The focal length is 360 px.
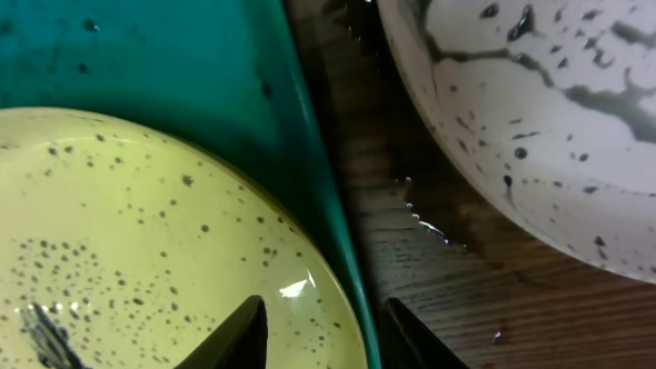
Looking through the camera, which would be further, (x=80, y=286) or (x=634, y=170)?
(x=80, y=286)

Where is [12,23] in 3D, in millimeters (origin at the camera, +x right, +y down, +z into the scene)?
(-100, -51, 112)

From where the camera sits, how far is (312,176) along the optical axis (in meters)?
0.120

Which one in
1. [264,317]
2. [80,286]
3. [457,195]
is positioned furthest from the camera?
[80,286]

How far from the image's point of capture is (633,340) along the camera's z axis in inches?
5.21

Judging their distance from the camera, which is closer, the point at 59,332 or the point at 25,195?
the point at 25,195

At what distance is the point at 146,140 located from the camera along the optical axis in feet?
0.377

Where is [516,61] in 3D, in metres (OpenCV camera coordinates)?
(0.051, -0.033, 0.097)

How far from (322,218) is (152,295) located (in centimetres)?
7.4

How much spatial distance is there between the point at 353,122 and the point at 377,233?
0.041 metres

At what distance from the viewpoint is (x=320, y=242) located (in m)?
0.126

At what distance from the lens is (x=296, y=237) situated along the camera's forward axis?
0.121 metres

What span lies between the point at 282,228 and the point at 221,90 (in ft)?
0.159

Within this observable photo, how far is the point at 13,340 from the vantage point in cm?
15.6

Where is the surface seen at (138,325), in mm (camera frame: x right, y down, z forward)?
(-78, 58, 145)

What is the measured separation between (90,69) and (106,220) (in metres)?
0.052

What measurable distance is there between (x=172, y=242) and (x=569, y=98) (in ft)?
0.436

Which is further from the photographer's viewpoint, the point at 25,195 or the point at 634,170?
the point at 25,195

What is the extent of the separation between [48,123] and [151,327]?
0.086m

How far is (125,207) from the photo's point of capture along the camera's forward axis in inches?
4.90

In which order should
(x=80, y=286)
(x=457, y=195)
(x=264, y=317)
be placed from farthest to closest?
(x=80, y=286) > (x=457, y=195) > (x=264, y=317)

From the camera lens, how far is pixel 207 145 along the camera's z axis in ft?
0.390

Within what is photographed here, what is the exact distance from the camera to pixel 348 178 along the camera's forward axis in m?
0.123
